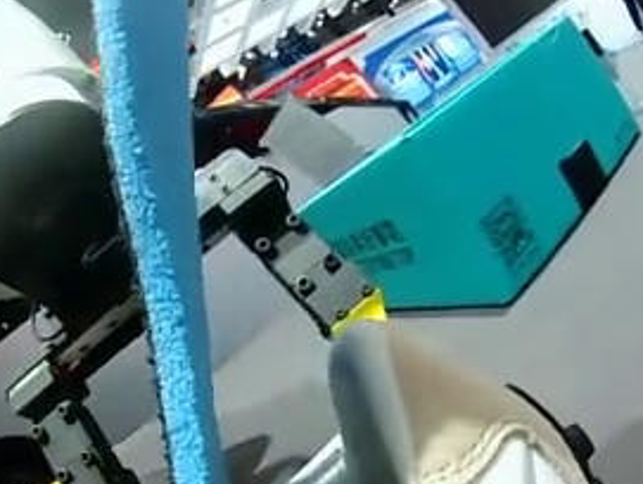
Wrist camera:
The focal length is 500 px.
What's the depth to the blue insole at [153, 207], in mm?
Maybe 77 millimeters.
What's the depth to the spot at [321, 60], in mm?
Maybe 7998 millimeters.
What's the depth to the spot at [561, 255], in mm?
Maybe 366 millimeters.
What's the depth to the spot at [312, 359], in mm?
Maybe 564 millimeters.
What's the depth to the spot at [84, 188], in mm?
Maybe 146 millimeters.
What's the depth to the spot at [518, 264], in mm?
Maybe 358 millimeters.
